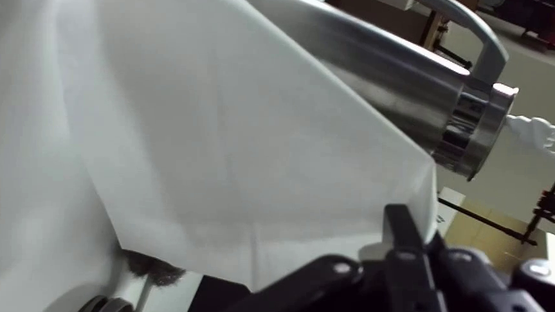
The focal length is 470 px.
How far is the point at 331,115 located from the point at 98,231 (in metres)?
0.247

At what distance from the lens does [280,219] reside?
0.659 ft

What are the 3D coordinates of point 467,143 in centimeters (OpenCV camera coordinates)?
(14.2, -0.9, 34.1)

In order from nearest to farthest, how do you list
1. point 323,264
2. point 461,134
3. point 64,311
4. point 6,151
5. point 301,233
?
point 323,264
point 301,233
point 6,151
point 461,134
point 64,311

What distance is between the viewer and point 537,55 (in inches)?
114.74

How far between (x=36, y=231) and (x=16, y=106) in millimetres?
89

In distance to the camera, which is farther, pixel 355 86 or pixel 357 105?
pixel 355 86

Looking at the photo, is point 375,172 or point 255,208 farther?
point 255,208

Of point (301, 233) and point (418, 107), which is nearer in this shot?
point (301, 233)

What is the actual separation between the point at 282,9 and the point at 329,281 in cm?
31.1

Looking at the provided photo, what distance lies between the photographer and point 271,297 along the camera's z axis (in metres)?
0.106

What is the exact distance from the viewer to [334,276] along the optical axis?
113 mm

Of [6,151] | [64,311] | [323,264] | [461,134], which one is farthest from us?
[64,311]

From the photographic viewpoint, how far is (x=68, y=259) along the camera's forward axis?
0.343 meters

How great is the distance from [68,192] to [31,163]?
0.043 metres

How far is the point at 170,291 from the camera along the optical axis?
0.527m

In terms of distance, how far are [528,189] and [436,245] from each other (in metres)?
3.416

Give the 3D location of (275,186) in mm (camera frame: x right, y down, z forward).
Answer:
(-1, 13, 197)

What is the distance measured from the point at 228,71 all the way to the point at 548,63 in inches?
126.27

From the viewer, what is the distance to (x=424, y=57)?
363 mm

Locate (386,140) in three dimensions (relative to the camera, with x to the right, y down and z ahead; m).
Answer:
(0.041, -0.006, 0.173)

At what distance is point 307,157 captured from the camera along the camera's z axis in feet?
0.616

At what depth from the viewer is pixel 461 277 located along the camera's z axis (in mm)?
113
